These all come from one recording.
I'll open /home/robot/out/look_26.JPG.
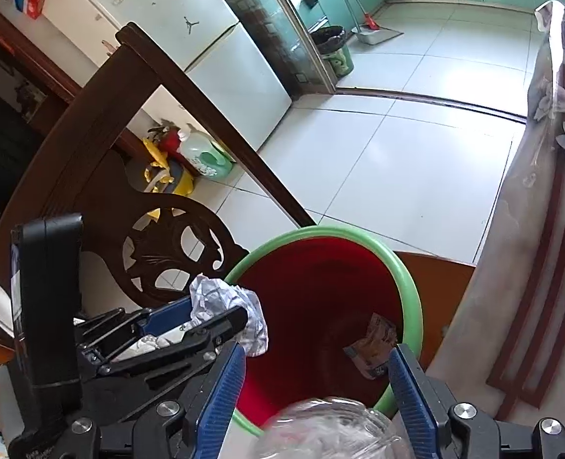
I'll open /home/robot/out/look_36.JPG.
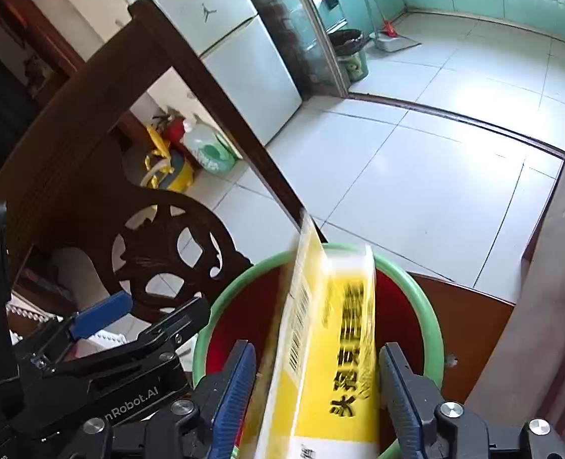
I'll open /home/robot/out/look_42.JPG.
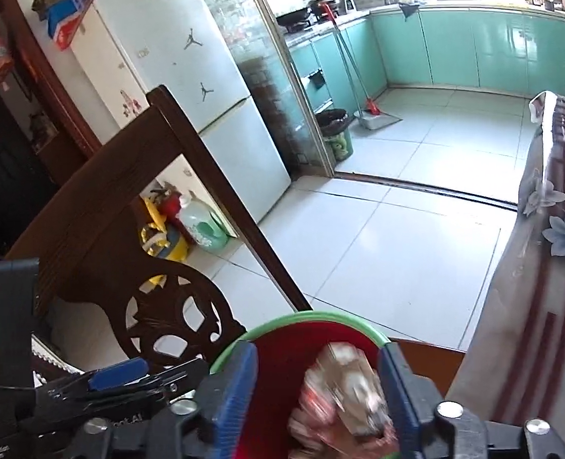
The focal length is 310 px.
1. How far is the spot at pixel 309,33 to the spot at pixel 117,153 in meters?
1.825 m
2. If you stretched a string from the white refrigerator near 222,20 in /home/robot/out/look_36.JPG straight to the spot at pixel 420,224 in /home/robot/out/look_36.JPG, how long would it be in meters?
1.184 m
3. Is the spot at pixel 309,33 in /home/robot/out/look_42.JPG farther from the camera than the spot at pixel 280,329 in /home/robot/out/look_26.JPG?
yes
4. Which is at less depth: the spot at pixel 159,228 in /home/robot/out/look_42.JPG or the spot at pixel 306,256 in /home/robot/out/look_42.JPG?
the spot at pixel 306,256 in /home/robot/out/look_42.JPG
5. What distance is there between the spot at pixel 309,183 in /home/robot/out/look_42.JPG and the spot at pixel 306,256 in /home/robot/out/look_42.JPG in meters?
0.575 m
